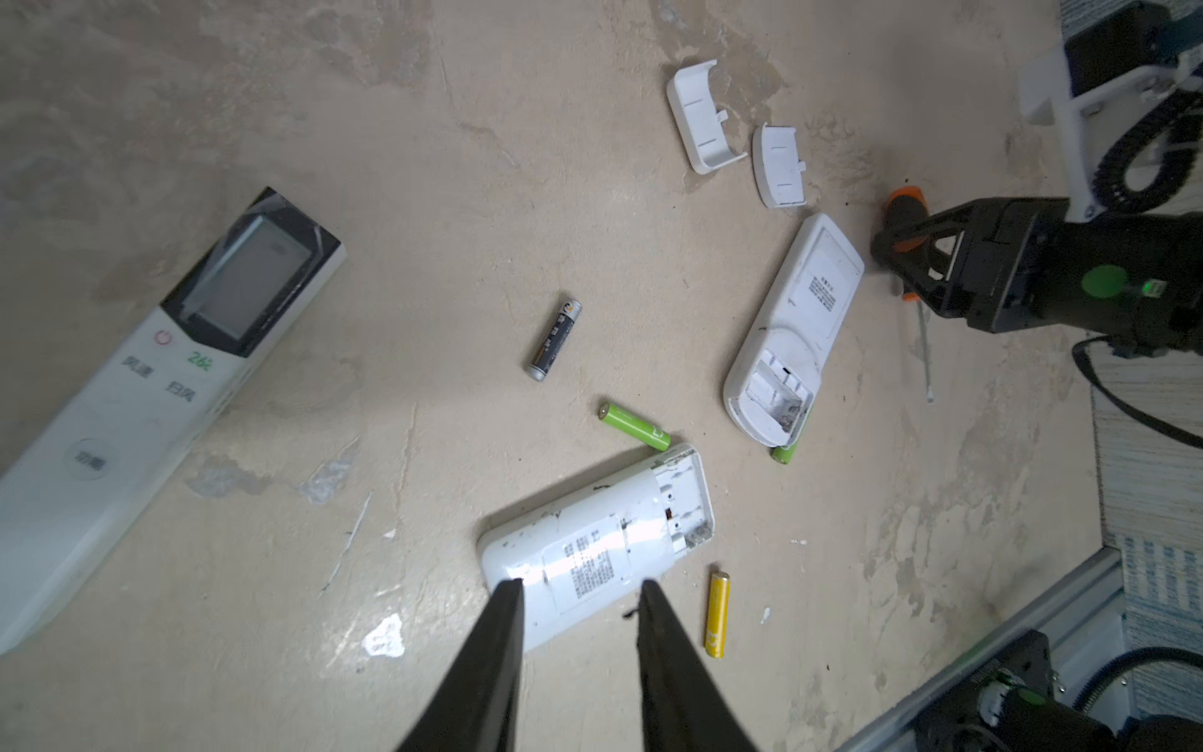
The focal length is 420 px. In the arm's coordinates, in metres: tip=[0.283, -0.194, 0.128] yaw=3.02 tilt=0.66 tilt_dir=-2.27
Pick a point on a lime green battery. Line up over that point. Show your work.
Lime green battery: pixel (616, 416)
Going straight down, the gripper lands at: (477, 497)
Offset right in the image: about 0.068 m
Offset up in the image: about 0.035 m
Image right, in the arm's axes = (cos(yaw), sin(yaw)) = (cos(3.02), sin(3.02)) = (-0.993, 0.121)
Image up, in the arm's axes = (-sin(yaw), cos(yaw)) = (-0.121, -0.993)
Move = offset right * image right + offset up * image up = 0.068 * (-0.993, 0.121) + 0.035 * (-0.121, -0.993) = (-0.072, -0.027) m
Target = tip + move = (0.283, -0.194) + (-0.072, -0.027) = (0.211, -0.221) m
Distance to move = sqrt((-0.072)^2 + (-0.027)^2) = 0.077 m
Already lined up (within 0.02 m)? 0.077 >= 0.02, so no
